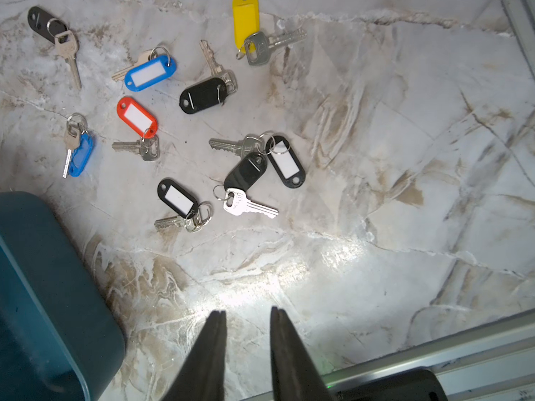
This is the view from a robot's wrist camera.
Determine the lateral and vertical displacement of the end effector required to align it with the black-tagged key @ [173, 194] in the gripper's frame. 0.076 m to the left, 0.026 m down
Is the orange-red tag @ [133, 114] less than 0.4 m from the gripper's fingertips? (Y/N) Y
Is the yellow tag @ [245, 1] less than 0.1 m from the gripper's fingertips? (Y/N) N
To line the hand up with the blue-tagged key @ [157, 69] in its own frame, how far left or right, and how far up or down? 0.086 m to the left, 0.078 m up
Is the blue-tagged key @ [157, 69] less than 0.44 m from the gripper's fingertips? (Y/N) Y
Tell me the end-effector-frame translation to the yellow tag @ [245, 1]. 0.005 m to the left, 0.128 m up, 0.189 m forward
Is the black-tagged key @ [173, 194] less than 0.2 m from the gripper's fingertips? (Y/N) Y
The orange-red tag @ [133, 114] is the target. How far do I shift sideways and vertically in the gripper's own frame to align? 0.116 m to the left, 0.041 m up
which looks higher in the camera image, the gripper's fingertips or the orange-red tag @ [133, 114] the orange-red tag @ [133, 114]
